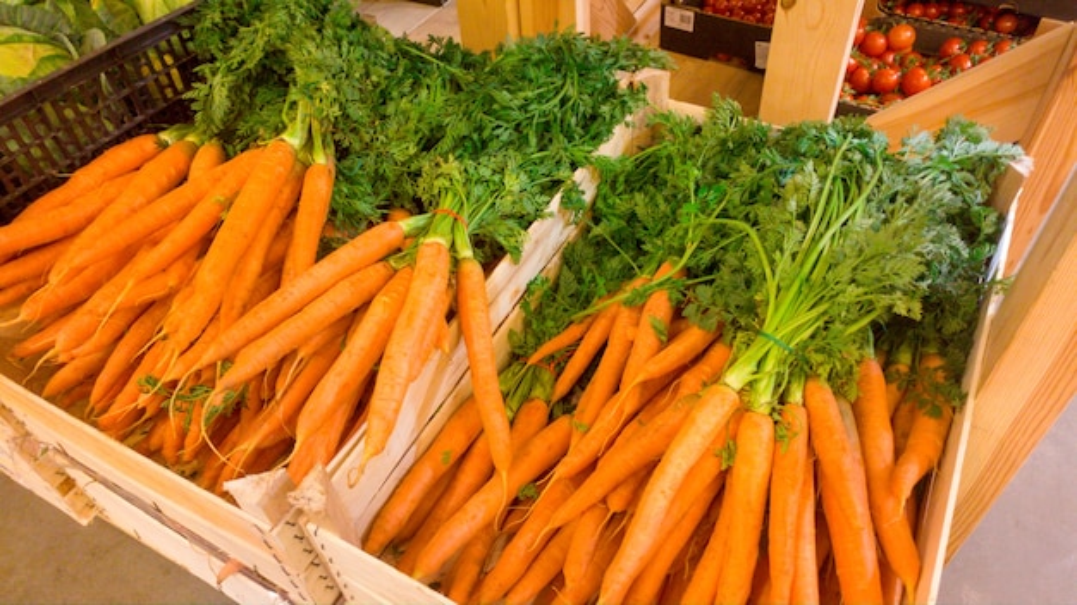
What's the distance from my viewpoint to the carrot @ column 881, row 473? Answer in a sentence. As far as I can tell, the carrot @ column 881, row 473 is 558 mm from the camera.
What's the distance between the carrot @ column 881, row 473 and the surface at column 432, row 103? Answer in a sentence. Taking depth into account, the carrot @ column 881, row 473 and the surface at column 432, row 103 are 439 mm apart.
What's the camera depth reading for the surface at column 295, row 518? Answer in a sentence. The z-distance from the camera to the surface at column 295, row 518 is 525 mm.
